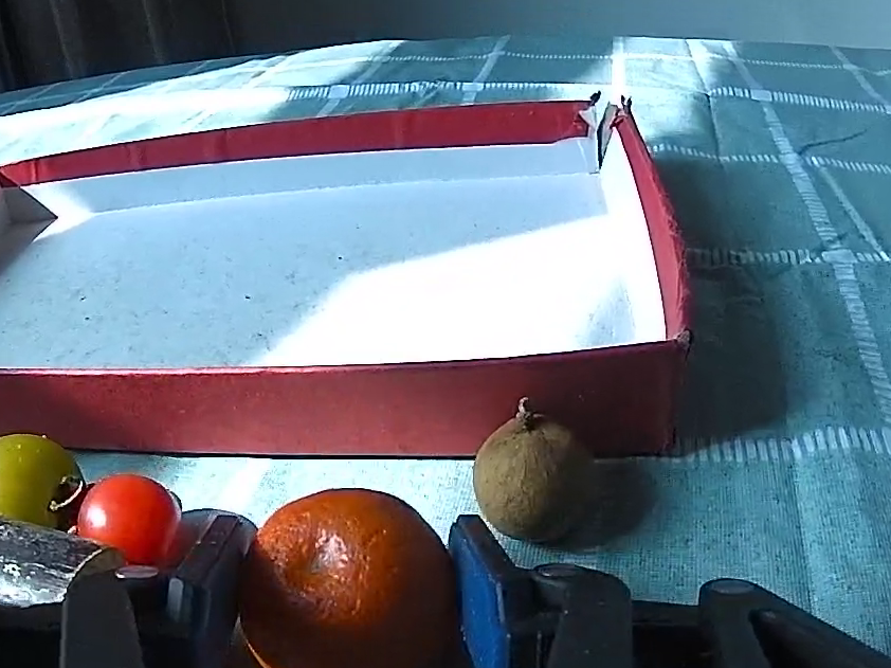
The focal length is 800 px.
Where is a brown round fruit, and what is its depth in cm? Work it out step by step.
Position in the image: (530, 477)
Edges: (482, 445), (582, 514)
Size in the image = √((582 - 482)² + (514 - 445)²) = 121 px
Real size ≈ 2.8 cm
Depth = focal length × real size / size in the image = 800 × 2.8 / 121 = 18.5 cm
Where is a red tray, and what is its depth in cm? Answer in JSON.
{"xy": [250, 403], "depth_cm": 21.1}
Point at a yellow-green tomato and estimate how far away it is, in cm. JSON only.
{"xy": [17, 477], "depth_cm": 18.8}
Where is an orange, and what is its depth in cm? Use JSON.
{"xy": [350, 594], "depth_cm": 11.9}
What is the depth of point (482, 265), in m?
0.290
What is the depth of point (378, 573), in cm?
12.1
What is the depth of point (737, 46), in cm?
53.2
